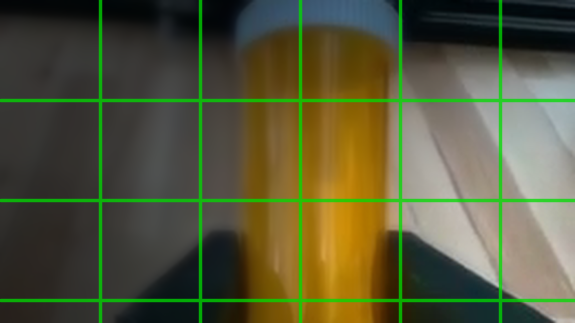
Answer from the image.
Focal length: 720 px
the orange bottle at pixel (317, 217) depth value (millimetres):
96
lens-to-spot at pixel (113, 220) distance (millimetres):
385
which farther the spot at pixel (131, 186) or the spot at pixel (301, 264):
spot at pixel (131, 186)
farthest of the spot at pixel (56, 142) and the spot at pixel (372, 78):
spot at pixel (56, 142)
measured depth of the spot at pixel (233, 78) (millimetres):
526
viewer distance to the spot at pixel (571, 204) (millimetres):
444
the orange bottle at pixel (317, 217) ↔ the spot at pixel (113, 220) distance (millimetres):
307
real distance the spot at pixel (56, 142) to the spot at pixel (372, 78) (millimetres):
369
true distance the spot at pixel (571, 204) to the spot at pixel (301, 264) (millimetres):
389
